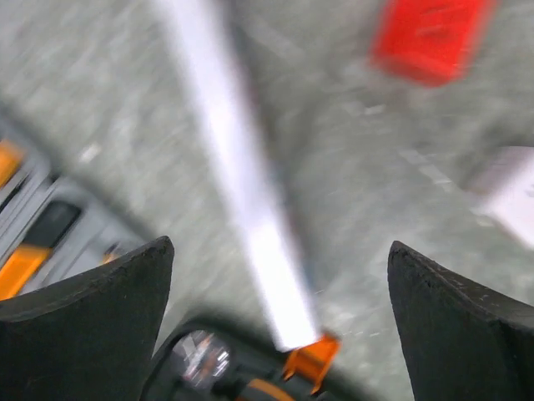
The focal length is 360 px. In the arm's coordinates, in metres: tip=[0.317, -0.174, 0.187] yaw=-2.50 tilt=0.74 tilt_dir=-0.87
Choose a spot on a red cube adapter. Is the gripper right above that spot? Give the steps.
Red cube adapter: at (432, 28)
Where the gripper would land: (300, 193)
Gap right in the image ≈ 0.089 m
Gap up in the image ≈ 0.119 m
Image right, in the arm's axes = (cos(yaw), sin(yaw)) = (cos(-2.50), sin(-2.50)) = (-0.801, -0.598)
Image up, in the arm's axes = (-sin(yaw), cos(yaw)) = (0.598, -0.801)
Move = gap right * image right + gap up * image up = 0.089 * (-0.801, -0.598) + 0.119 * (0.598, -0.801) = (0.000, -0.149) m
Goal = tip + move = (0.317, -0.174) + (0.000, -0.149) = (0.317, -0.323) m
Length of the move = sqrt(0.000^2 + (-0.149)^2) = 0.149 m
Lined up (within 0.02 m)? 0.149 >= 0.02, so no
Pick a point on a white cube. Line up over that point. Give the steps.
White cube: at (533, 195)
Where the gripper would land: (300, 193)
Gap right in the image ≈ 0.168 m
Gap up in the image ≈ 0.008 m
Image right, in the arm's axes = (cos(yaw), sin(yaw)) = (cos(-2.50), sin(-2.50)) = (-0.801, -0.598)
Image up, in the arm's axes = (-sin(yaw), cos(yaw)) = (0.598, -0.801)
Move = gap right * image right + gap up * image up = 0.168 * (-0.801, -0.598) + 0.008 * (0.598, -0.801) = (-0.130, -0.107) m
Goal = tip + move = (0.317, -0.174) + (-0.130, -0.107) = (0.187, -0.281) m
Length of the move = sqrt((-0.130)^2 + (-0.107)^2) = 0.168 m
Already lined up (within 0.02 m)? 0.168 >= 0.02, so no
